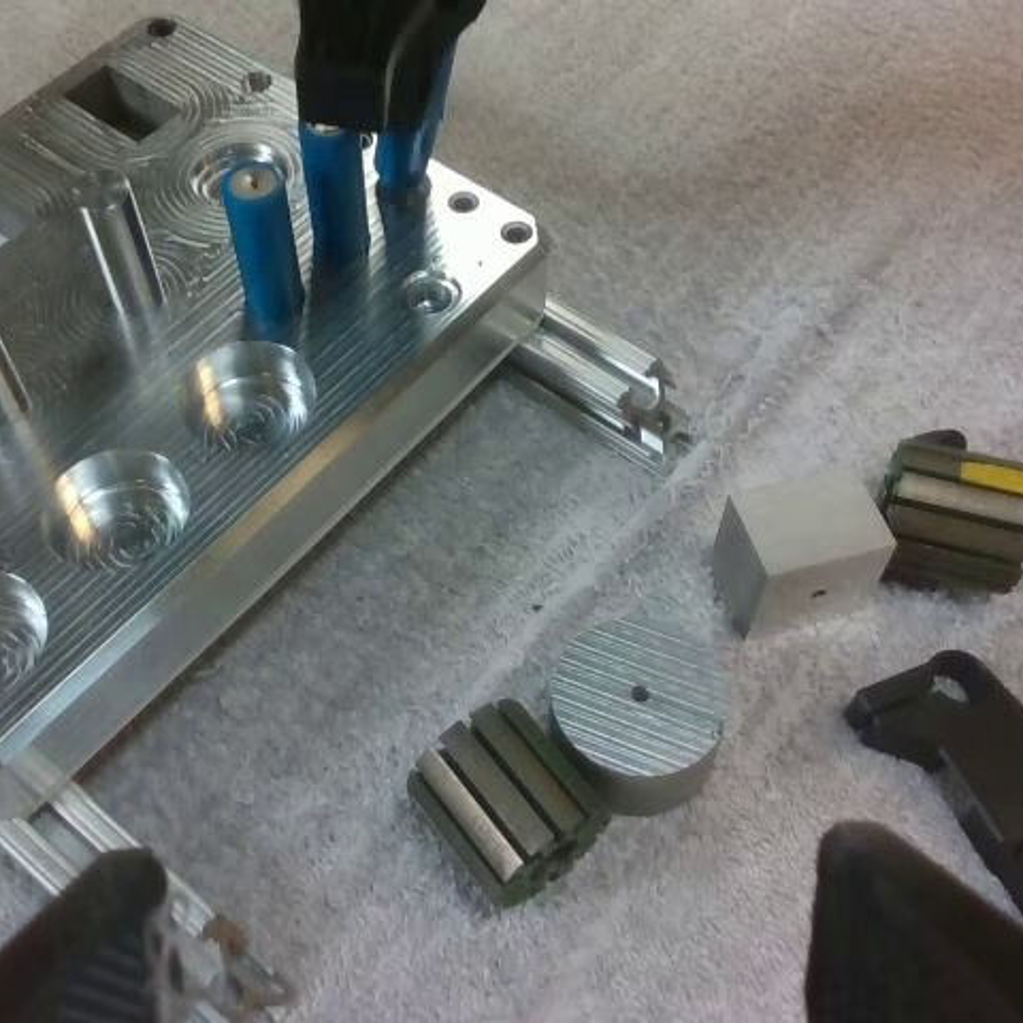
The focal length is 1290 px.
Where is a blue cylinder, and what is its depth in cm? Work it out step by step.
Location: (252, 186)
Opposite edges: (247, 162), (282, 322)
Span in the image = √((282 - 247)² + (322 - 162)²) = 164 px
Real span ≈ 4.8 cm
Depth = focal length · real span / span in the image = 1290 · 4.8 / 164 = 37.8 cm
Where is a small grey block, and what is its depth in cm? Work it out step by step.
Location: (806, 544)
Opposite edges: (715, 572), (886, 525)
Span in the image = √((886 - 715)² + (572 - 525)²) = 177 px
Real span ≈ 5.0 cm
Depth = focal length · real span / span in the image = 1290 · 5.0 / 177 = 36.4 cm
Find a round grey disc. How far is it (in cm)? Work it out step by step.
Location: (642, 691)
Opposite edges: (607, 799), (663, 631)
Span in the image = √((663 - 607)² + (799 - 631)²) = 177 px
Real span ≈ 4.9 cm
Depth = focal length · real span / span in the image = 1290 · 4.9 / 177 = 35.7 cm
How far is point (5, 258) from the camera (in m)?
0.401
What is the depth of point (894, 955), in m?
0.089
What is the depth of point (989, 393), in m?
0.433
